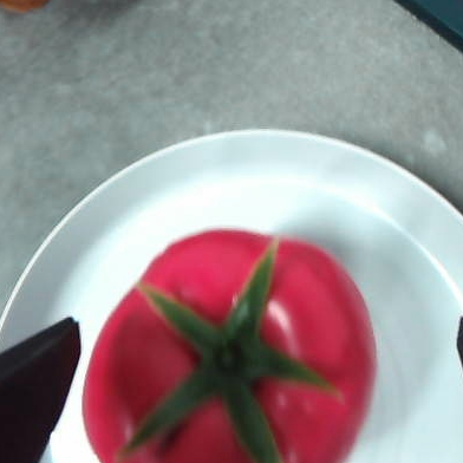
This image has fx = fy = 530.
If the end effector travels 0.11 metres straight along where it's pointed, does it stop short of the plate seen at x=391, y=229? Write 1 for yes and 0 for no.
0
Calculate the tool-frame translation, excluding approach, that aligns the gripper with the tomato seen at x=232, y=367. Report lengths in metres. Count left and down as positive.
(0.010, 0.012)
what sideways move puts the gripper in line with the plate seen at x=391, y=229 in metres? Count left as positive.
-0.042
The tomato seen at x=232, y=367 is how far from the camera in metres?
0.130
